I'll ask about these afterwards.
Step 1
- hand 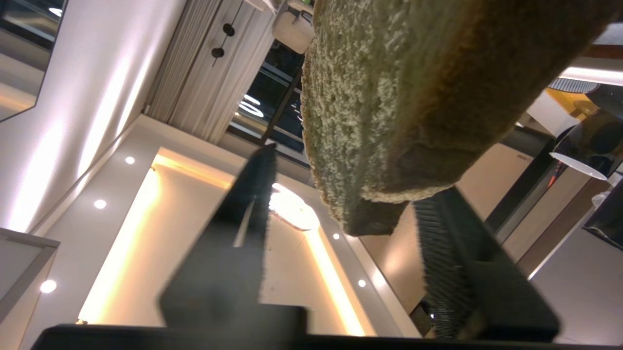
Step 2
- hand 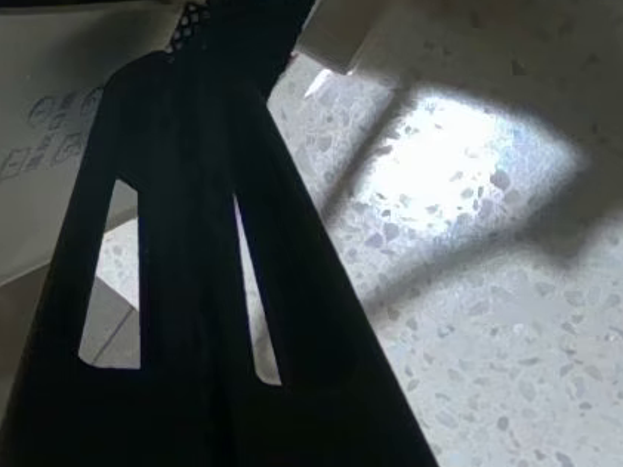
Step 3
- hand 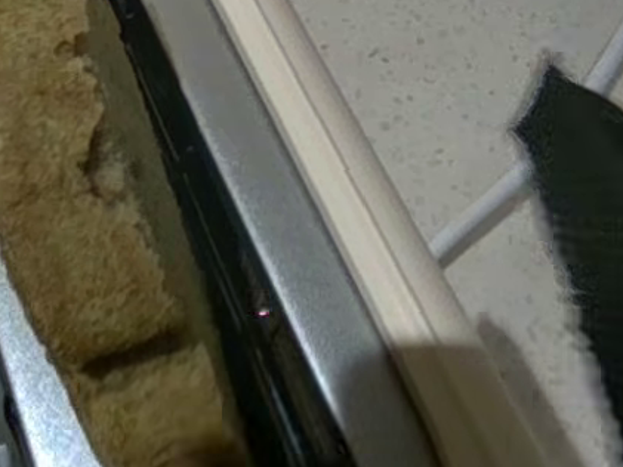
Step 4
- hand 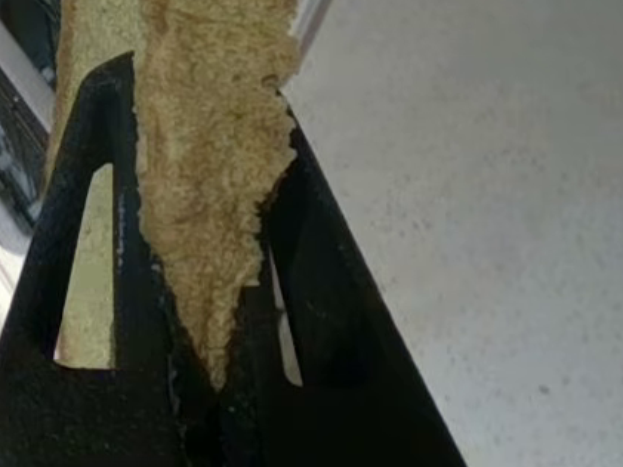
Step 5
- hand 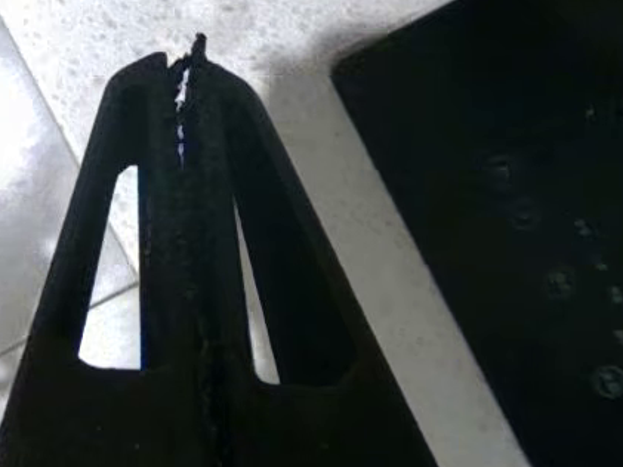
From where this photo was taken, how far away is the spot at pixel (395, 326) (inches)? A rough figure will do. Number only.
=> 16
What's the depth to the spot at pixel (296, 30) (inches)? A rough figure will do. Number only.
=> 15
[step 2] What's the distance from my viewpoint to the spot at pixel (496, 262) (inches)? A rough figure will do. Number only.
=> 9
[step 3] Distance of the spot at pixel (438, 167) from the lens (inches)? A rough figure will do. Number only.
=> 14
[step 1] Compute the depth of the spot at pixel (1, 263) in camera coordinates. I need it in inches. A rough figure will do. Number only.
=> 21
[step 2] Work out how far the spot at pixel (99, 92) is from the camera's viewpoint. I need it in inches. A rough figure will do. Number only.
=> 5
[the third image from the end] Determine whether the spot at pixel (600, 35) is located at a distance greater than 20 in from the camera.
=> no
